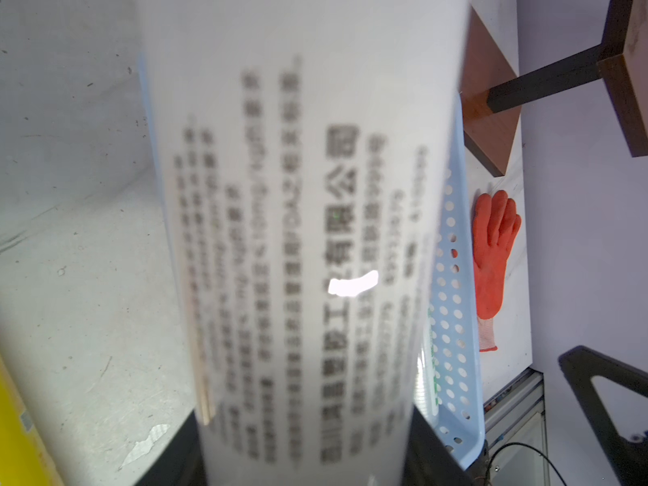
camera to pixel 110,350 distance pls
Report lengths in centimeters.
Close to 18.4 centimeters.
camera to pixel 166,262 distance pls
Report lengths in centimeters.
Close to 20.1 centimeters.
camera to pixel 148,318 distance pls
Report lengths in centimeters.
Close to 19.5 centimeters.
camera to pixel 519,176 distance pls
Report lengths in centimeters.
Close to 49.4 centimeters.
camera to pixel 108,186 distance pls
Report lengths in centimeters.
Close to 18.0 centimeters.
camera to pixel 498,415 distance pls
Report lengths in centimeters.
Close to 47.3 centimeters.
